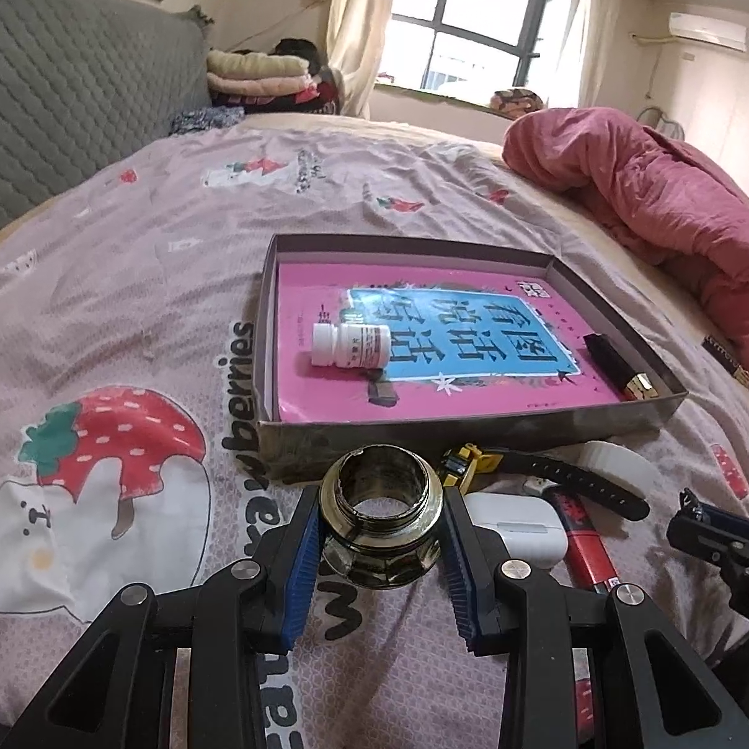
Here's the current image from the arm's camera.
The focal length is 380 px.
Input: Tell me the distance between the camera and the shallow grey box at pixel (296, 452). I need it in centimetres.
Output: 17.4
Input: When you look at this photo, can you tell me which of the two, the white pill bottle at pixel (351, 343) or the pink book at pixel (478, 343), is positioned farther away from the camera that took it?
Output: pink book
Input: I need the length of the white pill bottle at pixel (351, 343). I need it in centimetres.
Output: 4.6
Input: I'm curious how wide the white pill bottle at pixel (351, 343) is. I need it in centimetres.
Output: 2.6
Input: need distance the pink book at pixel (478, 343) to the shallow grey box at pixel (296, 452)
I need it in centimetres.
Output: 16.6
